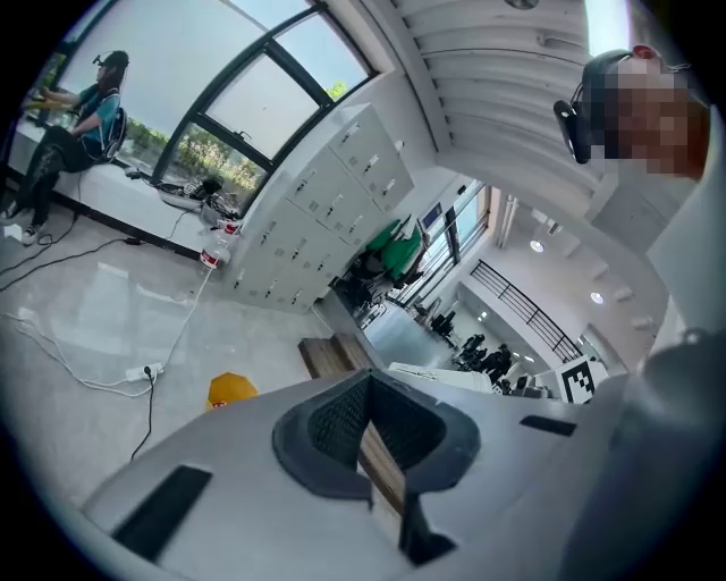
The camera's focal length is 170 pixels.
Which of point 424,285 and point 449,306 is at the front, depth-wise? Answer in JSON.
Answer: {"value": "point 424,285"}
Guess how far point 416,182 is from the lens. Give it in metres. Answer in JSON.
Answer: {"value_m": 2.11}
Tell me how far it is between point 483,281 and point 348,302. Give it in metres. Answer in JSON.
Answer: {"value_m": 6.48}
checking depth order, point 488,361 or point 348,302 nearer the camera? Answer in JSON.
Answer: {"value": "point 348,302"}
